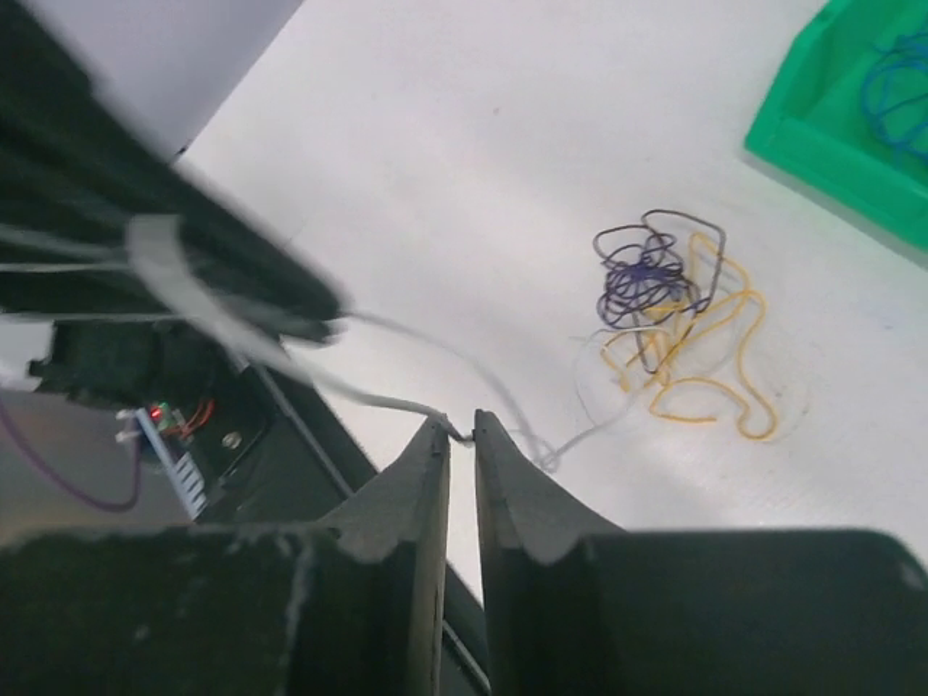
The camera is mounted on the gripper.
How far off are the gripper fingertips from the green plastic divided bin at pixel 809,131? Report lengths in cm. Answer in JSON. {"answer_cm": 29.8}
